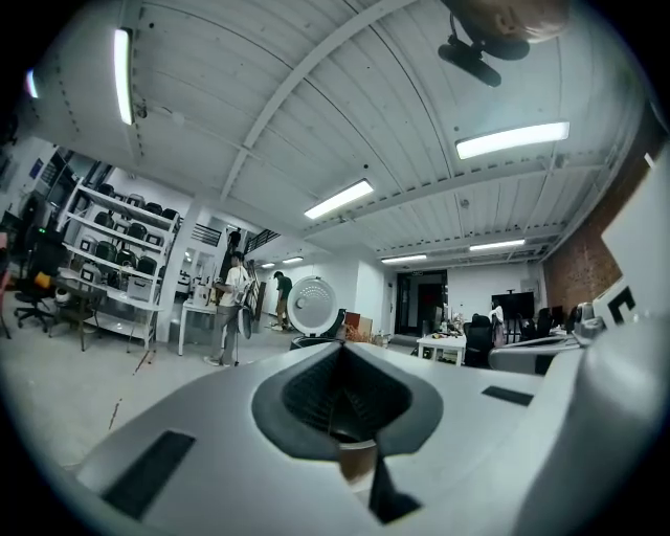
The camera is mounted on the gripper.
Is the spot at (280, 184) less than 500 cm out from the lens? Yes
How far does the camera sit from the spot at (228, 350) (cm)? The depth is 182.4 cm.
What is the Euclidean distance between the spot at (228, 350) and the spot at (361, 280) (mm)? Close to 3242 mm.
